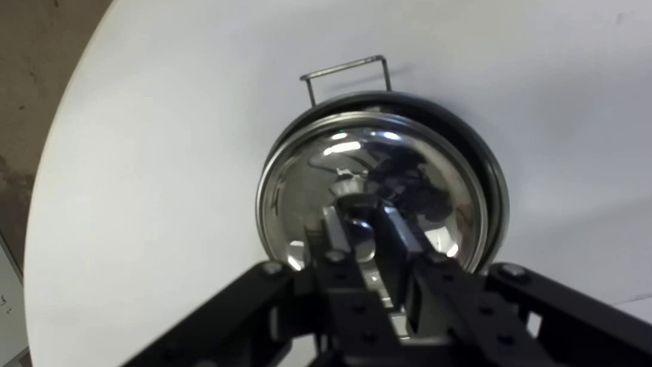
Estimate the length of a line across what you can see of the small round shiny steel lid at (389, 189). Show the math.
Actual size: about 9.3 cm
Edge pixels: (259, 188), (482, 191)
Apparent size = sqrt((482 - 259)^2 + (191 - 188)^2) = 223 px
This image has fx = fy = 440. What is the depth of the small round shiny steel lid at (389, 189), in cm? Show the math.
Depth = focal length * actual size / apparent size = 440 * 9.3 / 223 = 18.3 cm
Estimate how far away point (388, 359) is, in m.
0.08
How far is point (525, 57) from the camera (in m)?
0.18
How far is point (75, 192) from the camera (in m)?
0.29
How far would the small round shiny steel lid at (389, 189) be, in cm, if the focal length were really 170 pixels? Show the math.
Depth = focal length * actual size / apparent size = 170 * 9.3 / 223 = 7.1 cm
